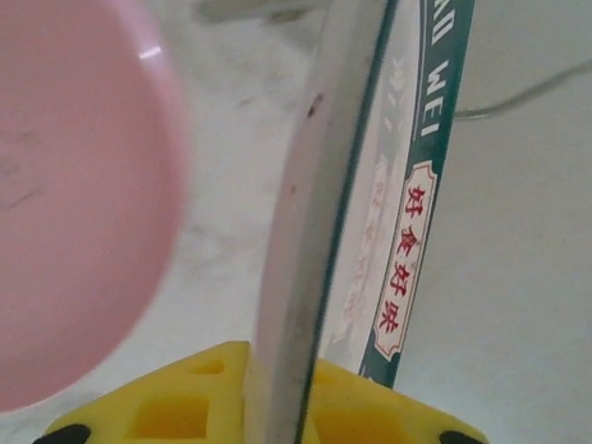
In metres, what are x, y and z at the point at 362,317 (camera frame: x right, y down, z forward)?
(0.025, 0.036, 0.190)

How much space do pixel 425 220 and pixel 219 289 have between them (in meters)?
0.227

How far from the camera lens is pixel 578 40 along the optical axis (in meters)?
0.711

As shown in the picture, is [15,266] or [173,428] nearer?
[173,428]

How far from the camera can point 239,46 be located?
0.372 meters

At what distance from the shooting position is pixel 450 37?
0.159 meters

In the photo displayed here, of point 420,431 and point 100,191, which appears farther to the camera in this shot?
point 100,191

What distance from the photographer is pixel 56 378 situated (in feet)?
0.722

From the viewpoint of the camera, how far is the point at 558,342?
69.9 centimetres

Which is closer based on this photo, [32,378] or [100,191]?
[32,378]

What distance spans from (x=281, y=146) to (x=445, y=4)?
29.9 cm

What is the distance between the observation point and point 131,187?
0.276 m

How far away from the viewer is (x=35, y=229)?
236 millimetres

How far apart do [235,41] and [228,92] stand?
0.128 feet

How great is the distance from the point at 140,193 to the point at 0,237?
78 mm

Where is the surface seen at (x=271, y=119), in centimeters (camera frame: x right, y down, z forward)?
(-2.1, -8.7, 42.4)

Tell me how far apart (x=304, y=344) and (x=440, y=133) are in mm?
145

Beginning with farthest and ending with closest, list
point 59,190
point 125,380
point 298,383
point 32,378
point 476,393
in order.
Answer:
1. point 476,393
2. point 125,380
3. point 59,190
4. point 32,378
5. point 298,383

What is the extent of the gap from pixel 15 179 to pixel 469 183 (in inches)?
26.23

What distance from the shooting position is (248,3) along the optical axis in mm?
312

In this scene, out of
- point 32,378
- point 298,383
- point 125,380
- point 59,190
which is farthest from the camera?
point 125,380

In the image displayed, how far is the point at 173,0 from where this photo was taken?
0.306 metres

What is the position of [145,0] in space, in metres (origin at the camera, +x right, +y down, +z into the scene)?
(-0.088, -0.130, 0.285)
